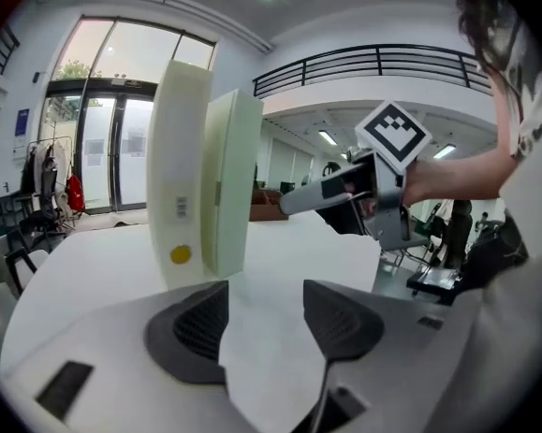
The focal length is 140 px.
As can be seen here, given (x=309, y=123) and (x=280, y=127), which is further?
(x=280, y=127)

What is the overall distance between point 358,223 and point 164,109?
0.869ft

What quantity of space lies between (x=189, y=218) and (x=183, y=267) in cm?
7.5

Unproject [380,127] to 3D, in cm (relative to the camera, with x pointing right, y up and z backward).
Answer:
(11.3, 9.0, -10.8)

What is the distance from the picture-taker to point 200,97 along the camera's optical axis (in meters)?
0.121

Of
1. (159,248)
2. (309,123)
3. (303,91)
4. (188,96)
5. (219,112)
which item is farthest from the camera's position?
(309,123)

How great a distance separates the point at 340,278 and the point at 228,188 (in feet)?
0.972

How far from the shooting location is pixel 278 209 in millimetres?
612

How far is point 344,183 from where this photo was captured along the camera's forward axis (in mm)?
138

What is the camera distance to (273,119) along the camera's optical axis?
3.560m

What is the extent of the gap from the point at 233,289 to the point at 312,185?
21.4 centimetres

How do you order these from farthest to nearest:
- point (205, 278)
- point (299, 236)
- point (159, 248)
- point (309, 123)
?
point (309, 123) > point (299, 236) > point (205, 278) > point (159, 248)

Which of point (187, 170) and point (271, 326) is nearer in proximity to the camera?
point (187, 170)

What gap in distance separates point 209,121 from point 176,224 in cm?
17.7

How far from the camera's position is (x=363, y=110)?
2138mm

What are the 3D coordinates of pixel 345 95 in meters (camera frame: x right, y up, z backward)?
(1.225, 1.931, -1.686)

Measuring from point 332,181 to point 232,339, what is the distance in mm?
226

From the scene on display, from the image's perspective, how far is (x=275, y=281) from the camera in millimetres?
265

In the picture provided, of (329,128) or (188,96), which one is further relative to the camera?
(329,128)

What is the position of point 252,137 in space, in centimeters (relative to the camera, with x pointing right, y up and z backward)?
(-2.9, 12.7, -20.4)

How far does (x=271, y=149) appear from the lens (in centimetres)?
428.2

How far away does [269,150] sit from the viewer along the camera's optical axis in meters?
4.188

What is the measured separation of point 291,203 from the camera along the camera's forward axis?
164 millimetres
